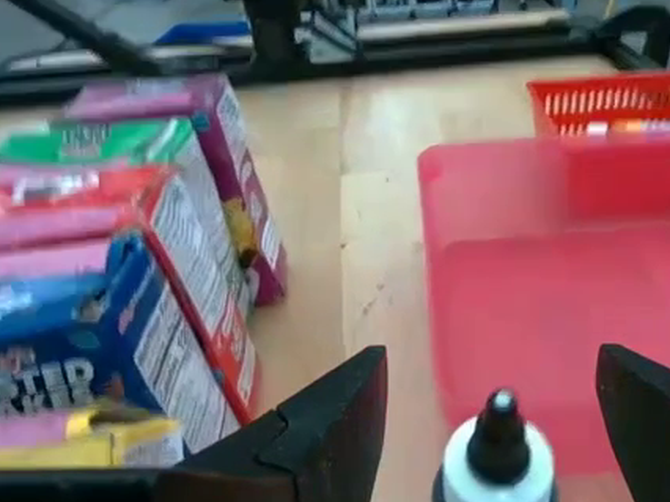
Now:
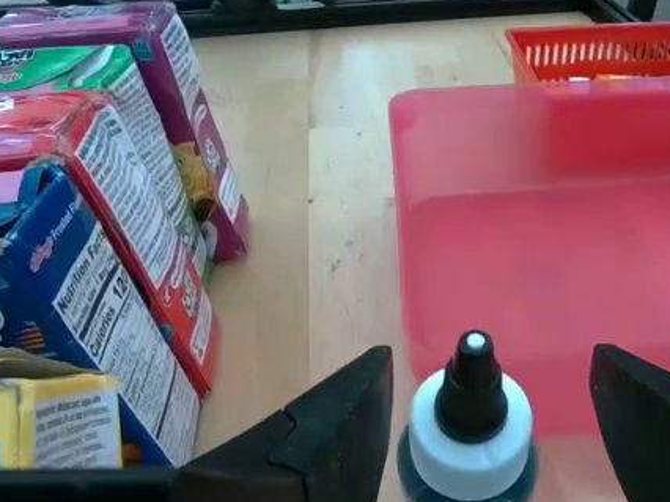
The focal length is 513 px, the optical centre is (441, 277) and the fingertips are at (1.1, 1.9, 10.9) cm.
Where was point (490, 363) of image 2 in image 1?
[516, 418]
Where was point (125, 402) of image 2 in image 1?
[186, 442]
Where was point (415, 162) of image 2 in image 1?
[442, 210]
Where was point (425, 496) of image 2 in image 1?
out of view
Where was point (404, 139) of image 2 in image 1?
[432, 189]
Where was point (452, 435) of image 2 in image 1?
[481, 480]
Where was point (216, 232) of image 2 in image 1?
[258, 278]
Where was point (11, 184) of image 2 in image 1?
[100, 254]
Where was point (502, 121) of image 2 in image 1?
[522, 170]
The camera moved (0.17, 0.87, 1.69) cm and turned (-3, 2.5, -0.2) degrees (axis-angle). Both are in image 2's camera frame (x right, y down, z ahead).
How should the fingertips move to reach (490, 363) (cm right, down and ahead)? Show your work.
In image 1: (516, 418)
Lens distortion: small
With the camera's turn undone = (516, 418) rotated by (3, -2.5, 0.2) degrees = (492, 389)
Shift in y = 389 − 363 = 26 px
Pixels from centre = 389 − 277 = 112 px
Depth = (focal length × move down − pixels from centre × move ahead) / shift = (513 × 0.87 − 112 × 1.69) / 26 = (446.31 − 189.28) / 26 = 257.03 / 26 = 9.9 cm
Right of the camera = (x − centre x) × depth / focal length = (490 − 441) × 9.9 / 513 = 0.9 cm
Down from the camera = (y − centre y) × depth / focal length = (363 − 277) × 9.9 / 513 = 1.7 cm
Offset = (right, down, depth) − fingertips = (0.9, 1.7, 9.9) − (1.1, 1.9, 10.9) = (-0.2, -0.2, -1.0) cm
Is that point where the fingertips would close? yes
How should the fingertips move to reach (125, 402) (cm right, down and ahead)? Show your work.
In image 1: (186, 442)
Lens distortion: small
With the camera's turn undone = (186, 442) rotated by (3, -2.5, 0.2) degrees = (161, 415)
Shift in x = 161 − 125 = 36 px
Pixels from centre = 161 − 441 = -280 px
Depth = (focal length × move right − pixels from centre × move ahead) / shift = (513 × 0.17 − (-280) × 1.69) / 36 = (87.21 − (-473.2)) / 36 = 560.41 / 36 = 15.6 cm
Right of the camera = (x − centre x) × depth / focal length = (125 − 441) × 15.6 / 513 = -9.6 cm
Down from the camera = (y − centre y) × depth / focal length = (402 − 277) × 15.6 / 513 = 3.8 cm
Offset = (right, down, depth) − fingertips = (-9.6, 3.8, 15.6) − (1.1, 1.9, 10.9) = (-10.7, 1.9, 4.7) cm
Is that point where the fingertips would close? no
